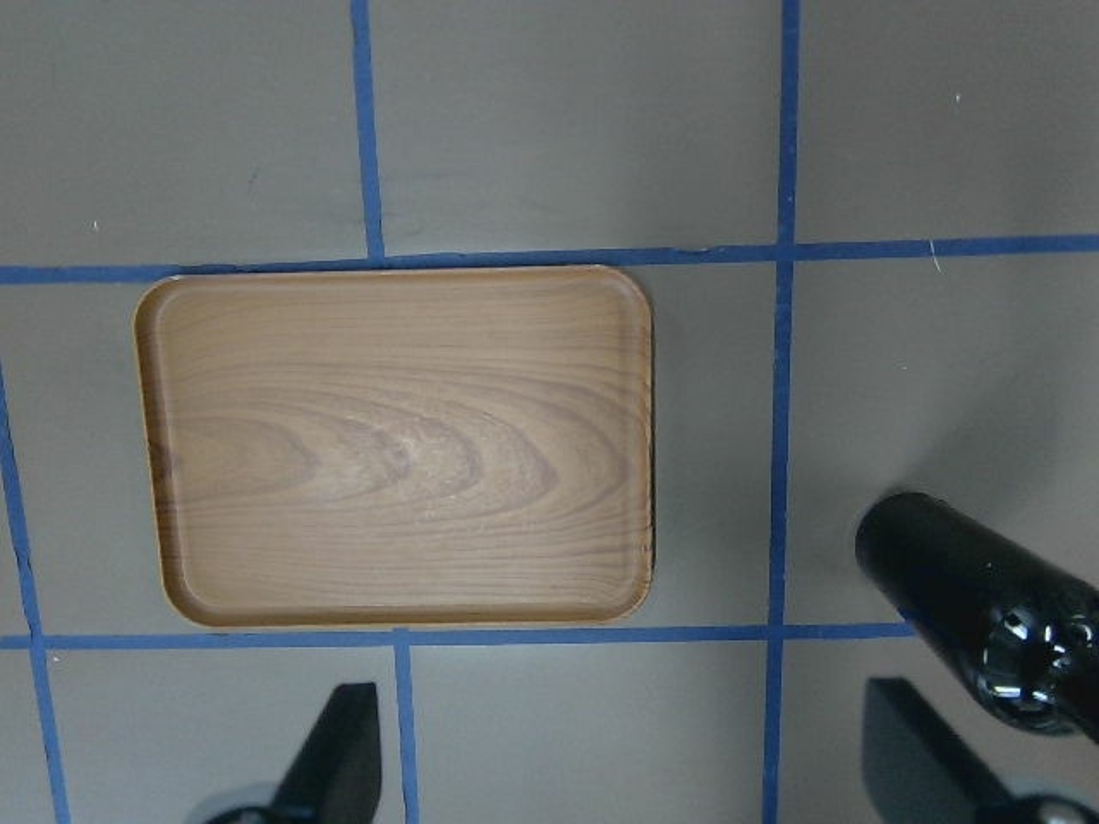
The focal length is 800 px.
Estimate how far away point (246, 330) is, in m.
0.486
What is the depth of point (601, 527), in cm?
50.3
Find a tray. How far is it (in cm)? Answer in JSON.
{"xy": [387, 447], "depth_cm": 49.8}
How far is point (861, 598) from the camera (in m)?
0.512
